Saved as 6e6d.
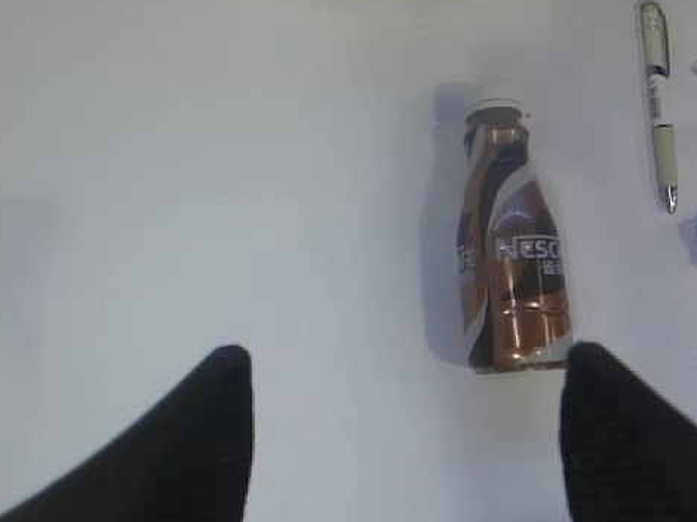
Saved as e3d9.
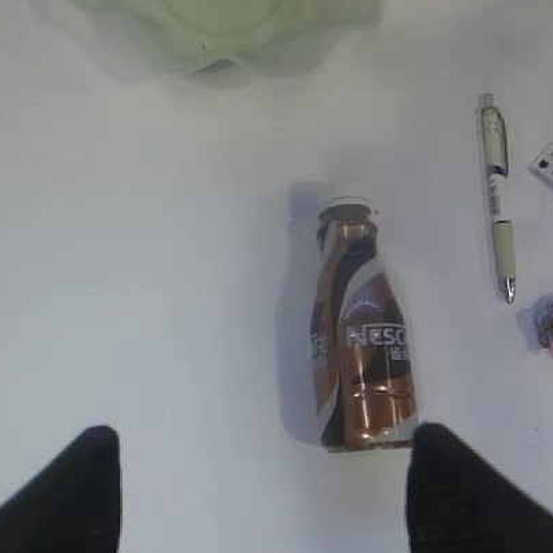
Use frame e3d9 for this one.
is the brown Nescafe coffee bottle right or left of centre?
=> right
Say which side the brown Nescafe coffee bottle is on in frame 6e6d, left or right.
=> right
